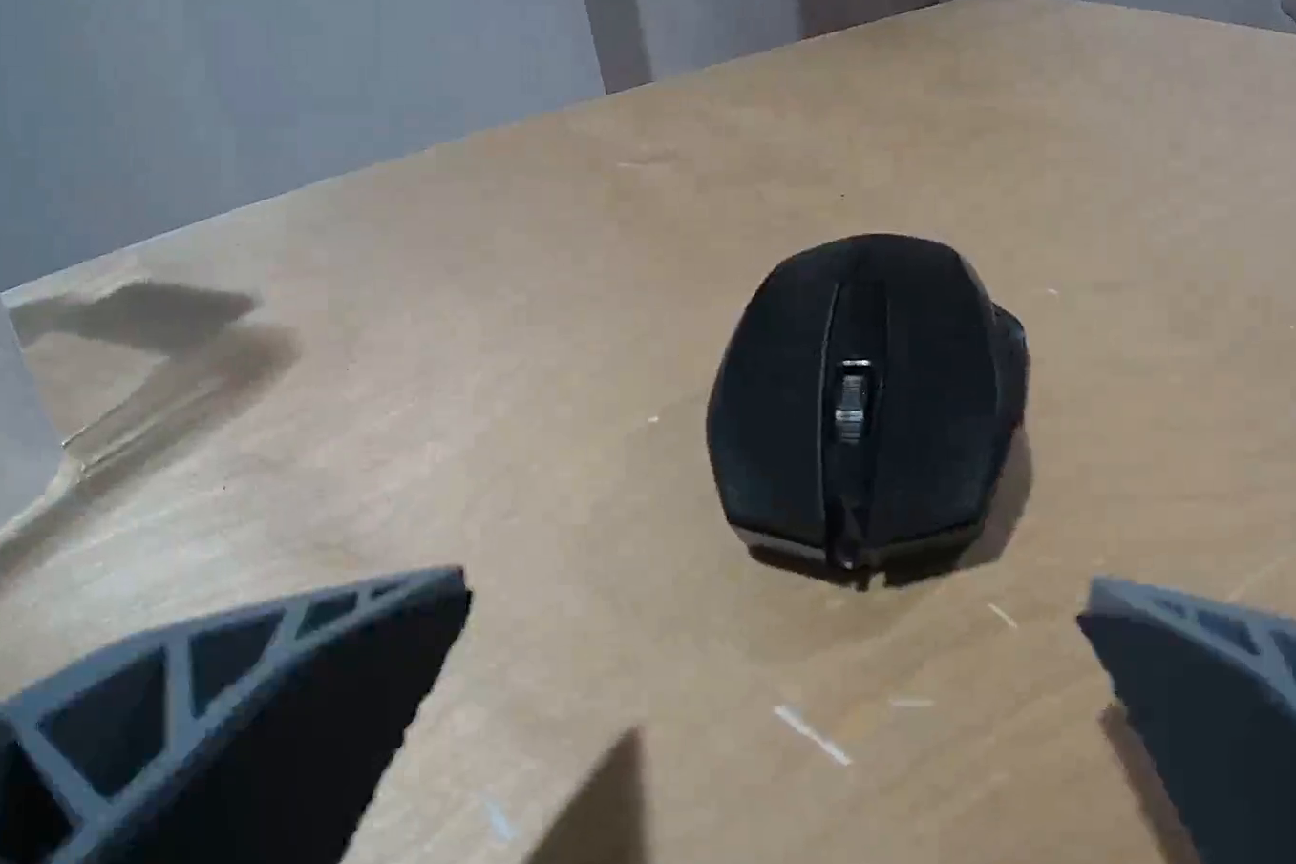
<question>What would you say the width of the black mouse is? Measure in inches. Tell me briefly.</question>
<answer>The black mouse: about 2.4 in.</answer>
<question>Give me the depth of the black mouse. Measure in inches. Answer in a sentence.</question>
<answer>The depth is 7.0 in.</answer>
